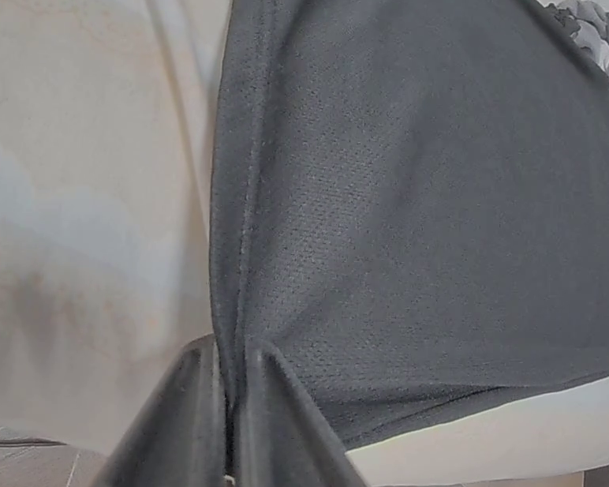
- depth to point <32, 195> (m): 0.081
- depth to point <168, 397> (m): 0.074
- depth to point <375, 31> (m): 0.173
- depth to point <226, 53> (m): 0.122
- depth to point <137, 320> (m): 0.096
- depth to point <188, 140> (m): 0.111
